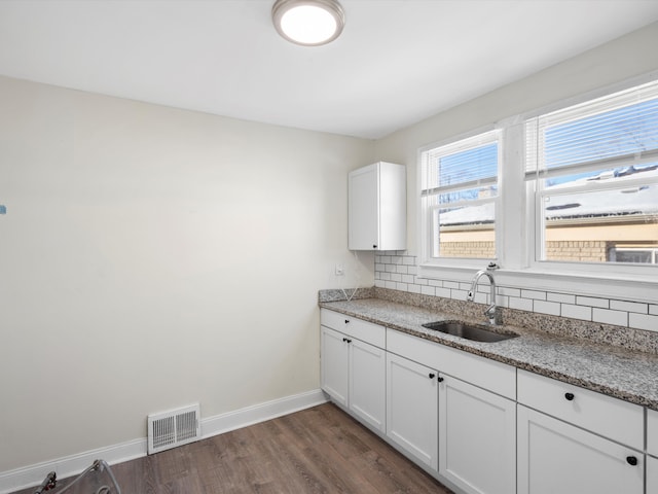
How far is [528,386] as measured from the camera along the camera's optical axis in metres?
1.60

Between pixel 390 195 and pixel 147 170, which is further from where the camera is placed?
pixel 390 195

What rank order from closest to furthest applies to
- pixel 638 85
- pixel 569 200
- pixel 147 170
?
pixel 638 85
pixel 569 200
pixel 147 170

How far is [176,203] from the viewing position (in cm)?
263

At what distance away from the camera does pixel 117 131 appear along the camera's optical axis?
244 cm

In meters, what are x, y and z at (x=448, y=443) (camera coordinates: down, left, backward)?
(1.11, -0.68, -2.01)

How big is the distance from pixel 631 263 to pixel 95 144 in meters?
3.28

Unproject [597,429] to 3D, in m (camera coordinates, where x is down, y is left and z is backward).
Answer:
(0.71, -1.04, -1.37)

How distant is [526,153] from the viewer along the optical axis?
225cm

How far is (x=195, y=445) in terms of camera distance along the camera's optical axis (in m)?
2.60

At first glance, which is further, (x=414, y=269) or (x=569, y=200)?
(x=414, y=269)

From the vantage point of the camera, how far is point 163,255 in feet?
8.48

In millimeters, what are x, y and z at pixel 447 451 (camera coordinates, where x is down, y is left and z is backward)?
(1166, -678, -2020)

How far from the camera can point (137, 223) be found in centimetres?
250

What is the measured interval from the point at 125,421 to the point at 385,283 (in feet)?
7.72

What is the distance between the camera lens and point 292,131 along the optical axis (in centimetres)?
314

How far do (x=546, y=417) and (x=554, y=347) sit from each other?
42cm

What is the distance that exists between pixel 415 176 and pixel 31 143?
9.04ft

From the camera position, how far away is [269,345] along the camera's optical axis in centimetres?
302

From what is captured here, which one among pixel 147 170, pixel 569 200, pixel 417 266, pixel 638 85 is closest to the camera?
pixel 638 85

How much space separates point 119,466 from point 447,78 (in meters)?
3.33

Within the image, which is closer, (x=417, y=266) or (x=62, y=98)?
(x=62, y=98)

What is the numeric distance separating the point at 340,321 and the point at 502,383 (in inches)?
57.2
